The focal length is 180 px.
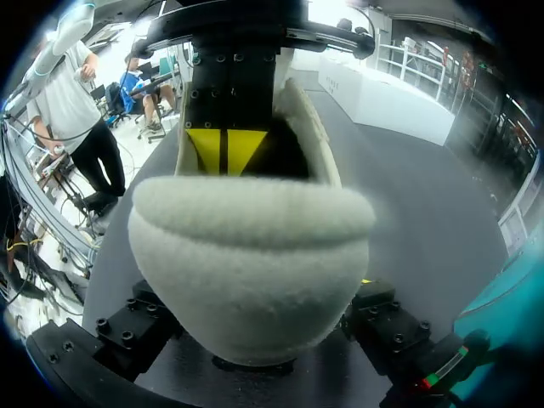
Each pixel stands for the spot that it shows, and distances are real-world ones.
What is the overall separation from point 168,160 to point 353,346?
303 mm

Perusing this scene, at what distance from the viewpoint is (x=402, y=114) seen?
25.0 cm

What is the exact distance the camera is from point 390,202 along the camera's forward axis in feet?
0.548

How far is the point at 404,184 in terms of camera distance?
18.6cm

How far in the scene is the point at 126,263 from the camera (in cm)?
13.1

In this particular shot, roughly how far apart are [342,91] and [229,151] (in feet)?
1.246

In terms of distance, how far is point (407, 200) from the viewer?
0.553 feet

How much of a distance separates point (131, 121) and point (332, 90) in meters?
4.056

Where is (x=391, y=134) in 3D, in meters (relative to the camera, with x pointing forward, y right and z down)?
(0.273, 0.248, -0.140)

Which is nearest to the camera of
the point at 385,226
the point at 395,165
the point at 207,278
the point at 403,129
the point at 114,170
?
the point at 207,278

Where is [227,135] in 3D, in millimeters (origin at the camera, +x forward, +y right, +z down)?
(85, -20, -35)

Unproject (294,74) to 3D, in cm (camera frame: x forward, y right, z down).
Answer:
(63.6, 12.4, -57.9)

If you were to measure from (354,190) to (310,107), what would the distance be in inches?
4.89

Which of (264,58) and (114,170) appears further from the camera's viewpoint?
(114,170)

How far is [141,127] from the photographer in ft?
7.269

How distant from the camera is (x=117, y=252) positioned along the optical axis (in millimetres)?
138

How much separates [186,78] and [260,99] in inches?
93.18

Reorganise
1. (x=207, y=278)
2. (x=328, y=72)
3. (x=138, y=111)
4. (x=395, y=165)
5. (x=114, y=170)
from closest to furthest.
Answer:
(x=207, y=278) < (x=395, y=165) < (x=328, y=72) < (x=114, y=170) < (x=138, y=111)

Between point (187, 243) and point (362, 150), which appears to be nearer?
point (187, 243)

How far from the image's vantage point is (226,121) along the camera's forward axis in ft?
0.272

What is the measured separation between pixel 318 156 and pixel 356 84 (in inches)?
11.82

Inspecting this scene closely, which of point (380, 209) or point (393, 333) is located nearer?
point (393, 333)

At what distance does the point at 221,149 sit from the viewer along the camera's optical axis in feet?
0.292
